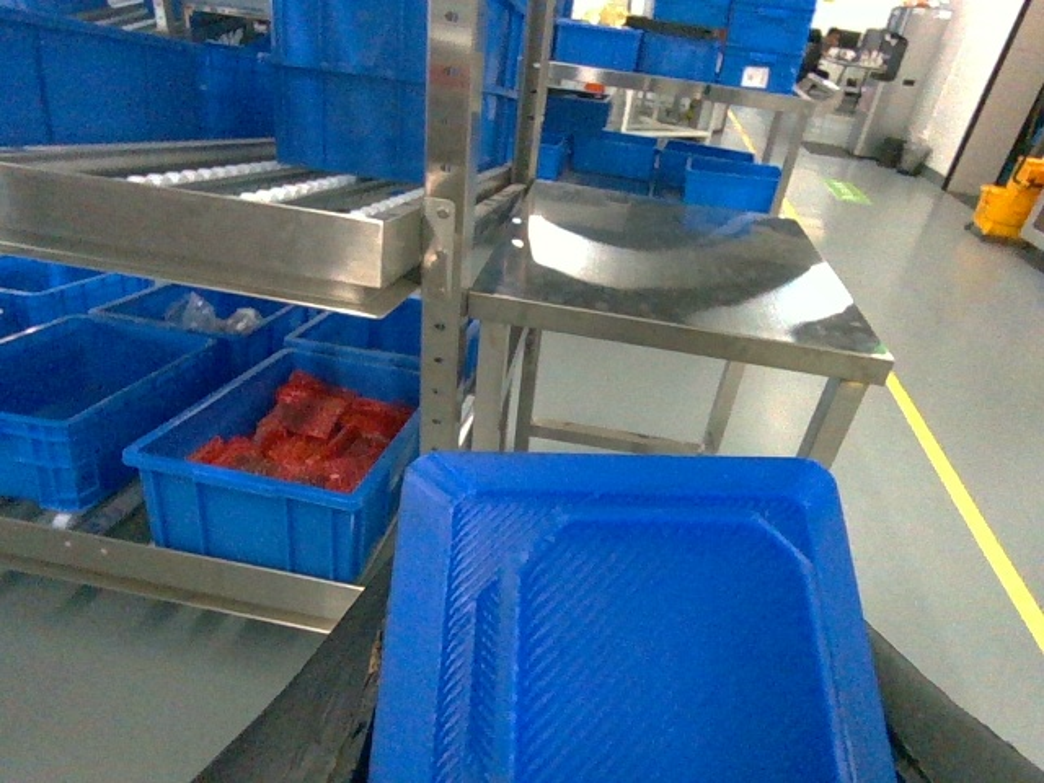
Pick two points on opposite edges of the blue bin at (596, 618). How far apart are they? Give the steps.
True size ≈ 4.7 cm
Opposite edges: (389, 618), (862, 618)
Size in the image = 862 − 389 = 473 px
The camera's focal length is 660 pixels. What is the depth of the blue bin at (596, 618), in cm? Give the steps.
Distance = focal length × true size ÷ size in the image = 660 × 4.7 ÷ 473 = 6.6 cm
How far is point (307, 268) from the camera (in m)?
0.668
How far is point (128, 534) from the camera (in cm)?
100.1
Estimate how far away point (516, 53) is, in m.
1.263
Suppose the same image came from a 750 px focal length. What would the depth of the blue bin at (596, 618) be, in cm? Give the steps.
Distance = focal length × true size ÷ size in the image = 750 × 4.7 ÷ 473 = 7.5 cm
